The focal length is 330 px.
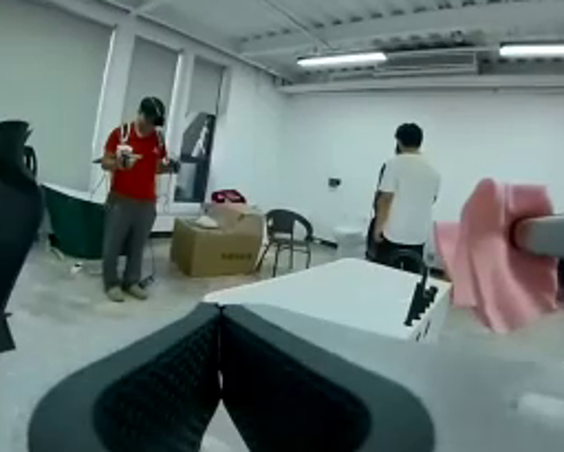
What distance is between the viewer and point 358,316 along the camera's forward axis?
1.516m

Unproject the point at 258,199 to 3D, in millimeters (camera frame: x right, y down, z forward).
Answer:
(-355, -405, 5240)

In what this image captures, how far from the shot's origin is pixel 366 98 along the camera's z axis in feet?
14.725

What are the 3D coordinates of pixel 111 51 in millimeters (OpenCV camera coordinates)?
(-1907, -1916, 3067)

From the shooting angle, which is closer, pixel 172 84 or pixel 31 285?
pixel 31 285

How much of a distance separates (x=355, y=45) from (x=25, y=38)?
3.860 metres

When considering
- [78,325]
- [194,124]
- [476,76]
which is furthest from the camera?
[194,124]

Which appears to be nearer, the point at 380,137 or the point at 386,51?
the point at 386,51

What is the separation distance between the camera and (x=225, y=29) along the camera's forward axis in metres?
3.813

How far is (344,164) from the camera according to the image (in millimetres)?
4811

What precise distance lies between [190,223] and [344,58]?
2.624 metres

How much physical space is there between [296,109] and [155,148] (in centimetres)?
336.6

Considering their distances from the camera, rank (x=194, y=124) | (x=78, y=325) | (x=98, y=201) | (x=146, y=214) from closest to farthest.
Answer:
(x=78, y=325)
(x=146, y=214)
(x=98, y=201)
(x=194, y=124)

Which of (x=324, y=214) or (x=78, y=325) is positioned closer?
(x=78, y=325)

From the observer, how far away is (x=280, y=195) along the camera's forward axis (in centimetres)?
539.6

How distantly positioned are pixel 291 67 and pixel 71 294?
13.555ft

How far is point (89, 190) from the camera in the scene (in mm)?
3378

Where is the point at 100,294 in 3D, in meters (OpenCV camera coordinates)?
(-1.331, 0.571, 2.323)

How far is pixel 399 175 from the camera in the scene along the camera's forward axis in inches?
101.07

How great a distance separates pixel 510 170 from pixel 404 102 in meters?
1.588

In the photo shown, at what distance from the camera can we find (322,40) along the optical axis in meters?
3.512

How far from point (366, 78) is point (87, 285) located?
4155 millimetres

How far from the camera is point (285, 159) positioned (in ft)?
17.278
